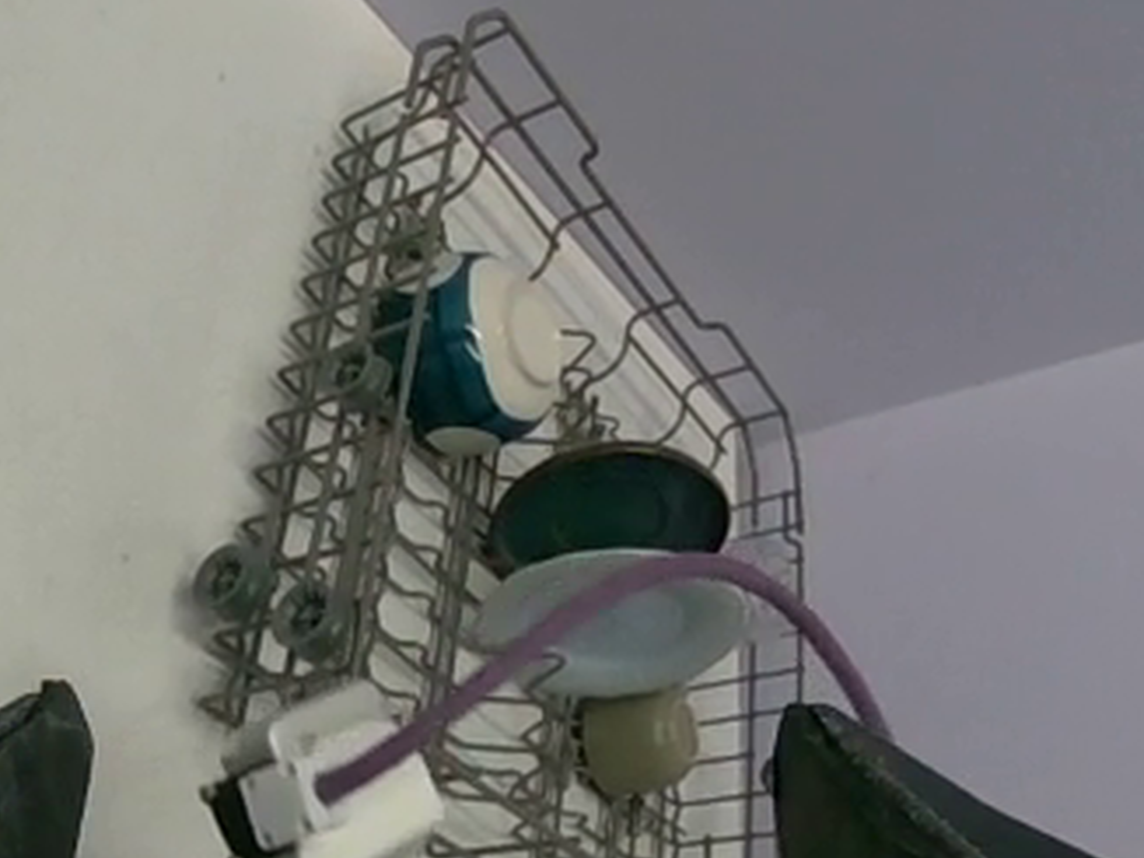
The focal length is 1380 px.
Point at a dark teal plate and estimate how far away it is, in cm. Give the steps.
Location: (613, 492)
Edge pixels: (493, 515), (723, 491)
Size in the image = √((723 - 493)² + (515 - 491)²) = 231 px
Real size ≈ 13.2 cm
Distance = focal length · real size / size in the image = 1380 · 13.2 / 231 = 78.9 cm
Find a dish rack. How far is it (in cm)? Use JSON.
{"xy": [512, 152], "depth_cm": 91.6}
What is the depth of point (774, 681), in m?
1.121
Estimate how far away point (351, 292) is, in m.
0.738
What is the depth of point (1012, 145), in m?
0.879
